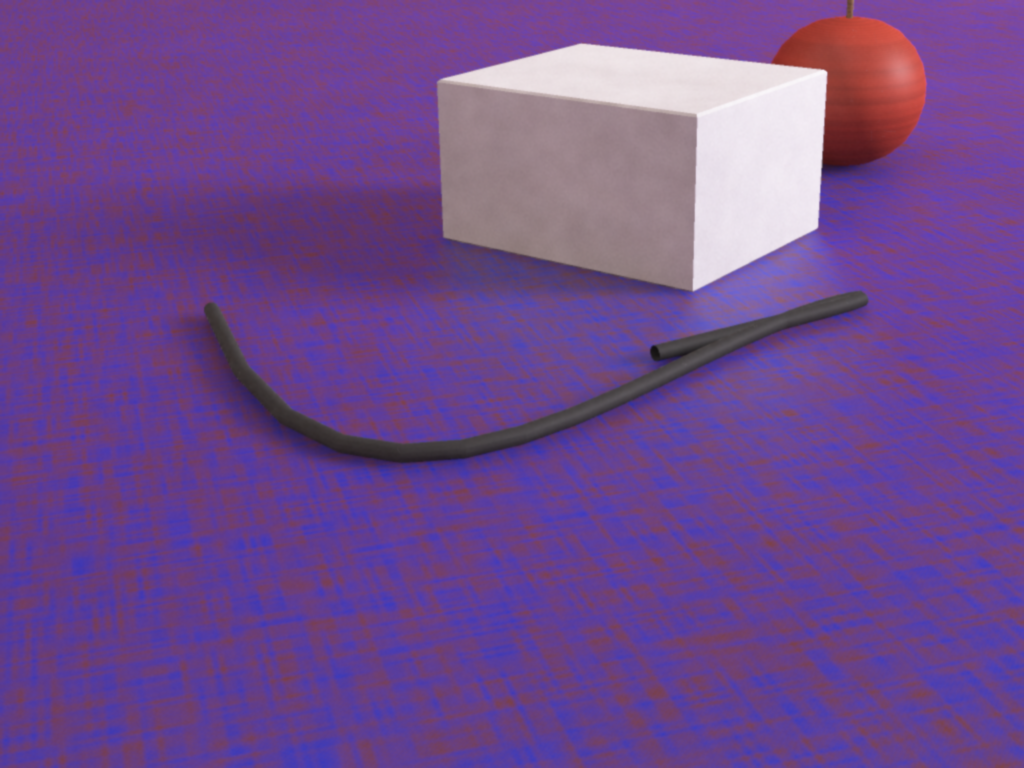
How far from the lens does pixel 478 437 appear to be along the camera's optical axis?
1.130 ft

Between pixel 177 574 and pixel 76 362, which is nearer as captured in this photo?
pixel 177 574

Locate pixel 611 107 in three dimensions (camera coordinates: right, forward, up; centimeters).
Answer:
(3.0, 44.6, 8.3)

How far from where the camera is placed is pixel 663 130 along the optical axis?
437 millimetres

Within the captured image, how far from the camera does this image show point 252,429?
363 millimetres

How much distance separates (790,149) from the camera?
478 millimetres

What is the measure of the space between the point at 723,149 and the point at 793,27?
0.487 m

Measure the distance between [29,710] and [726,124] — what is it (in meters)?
0.273

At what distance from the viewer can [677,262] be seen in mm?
449

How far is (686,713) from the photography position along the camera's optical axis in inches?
9.85

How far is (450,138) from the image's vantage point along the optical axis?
49.0cm

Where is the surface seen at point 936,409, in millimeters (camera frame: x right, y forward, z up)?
(104, 365, -6)

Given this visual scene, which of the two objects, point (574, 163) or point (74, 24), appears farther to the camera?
point (74, 24)

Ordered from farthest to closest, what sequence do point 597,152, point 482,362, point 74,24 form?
point 74,24
point 597,152
point 482,362

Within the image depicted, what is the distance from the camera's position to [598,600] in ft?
0.934

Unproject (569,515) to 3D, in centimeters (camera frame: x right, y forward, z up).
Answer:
(1.2, 31.7, -2.8)

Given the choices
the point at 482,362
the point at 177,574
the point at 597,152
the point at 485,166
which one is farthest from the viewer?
the point at 485,166

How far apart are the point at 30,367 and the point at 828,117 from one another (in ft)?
1.011

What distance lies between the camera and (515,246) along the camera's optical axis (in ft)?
1.597

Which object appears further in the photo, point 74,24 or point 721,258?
point 74,24

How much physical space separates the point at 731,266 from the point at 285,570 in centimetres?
21.5

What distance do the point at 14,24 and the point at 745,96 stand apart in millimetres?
674

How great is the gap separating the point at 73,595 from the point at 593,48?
31.3 centimetres
